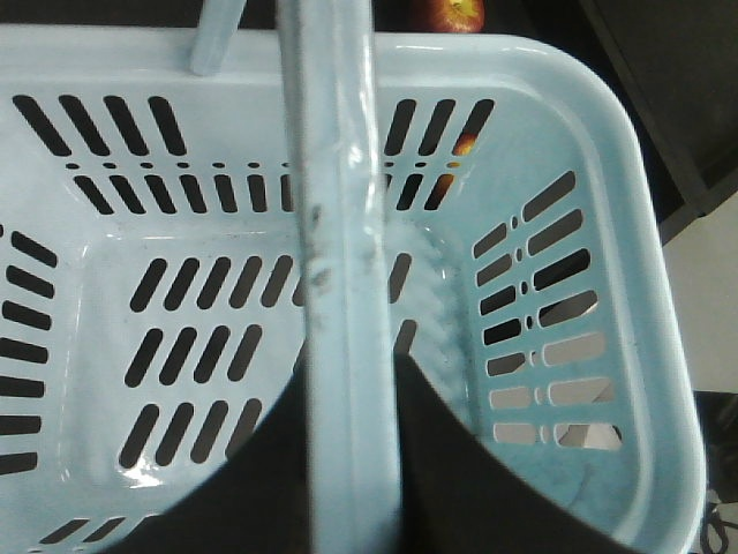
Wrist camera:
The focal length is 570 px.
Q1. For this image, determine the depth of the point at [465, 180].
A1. ~12 inches.

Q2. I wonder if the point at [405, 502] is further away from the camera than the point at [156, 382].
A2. No.

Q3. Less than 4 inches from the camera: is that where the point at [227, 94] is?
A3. No.

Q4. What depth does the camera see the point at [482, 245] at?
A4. ~13 inches.

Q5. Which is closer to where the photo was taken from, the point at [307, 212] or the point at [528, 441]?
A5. The point at [307, 212].

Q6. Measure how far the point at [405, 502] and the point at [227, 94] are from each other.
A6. ~7 inches.

